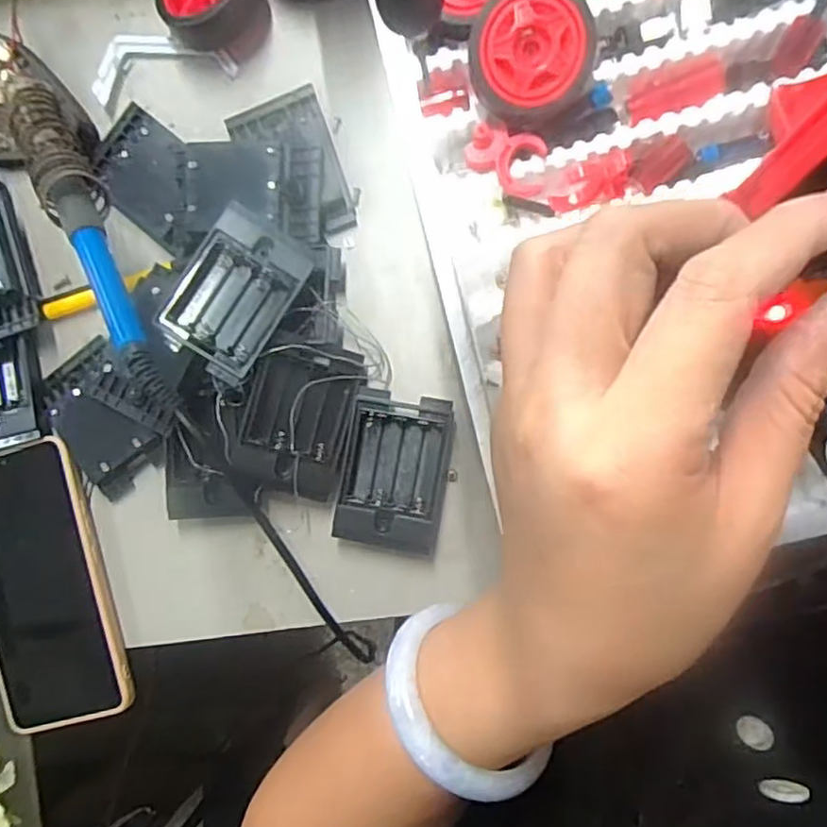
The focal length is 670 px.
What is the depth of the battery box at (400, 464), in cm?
36.2
